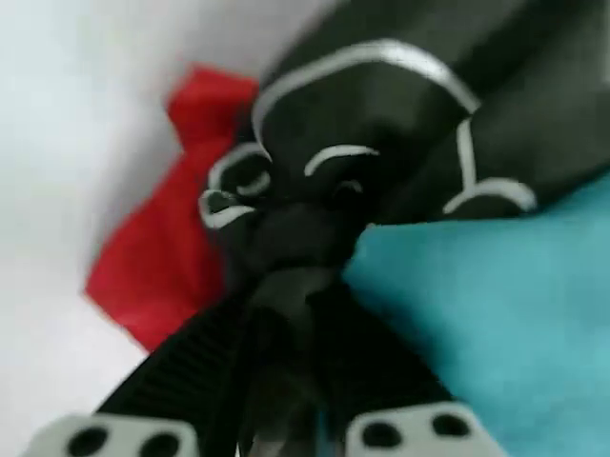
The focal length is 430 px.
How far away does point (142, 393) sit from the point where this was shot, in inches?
Roughly 3.3 in.
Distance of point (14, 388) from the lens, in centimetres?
About 20.3 cm.
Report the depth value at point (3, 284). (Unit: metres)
Approximately 0.192 m.
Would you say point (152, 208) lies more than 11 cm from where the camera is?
Yep
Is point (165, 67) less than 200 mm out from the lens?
Yep
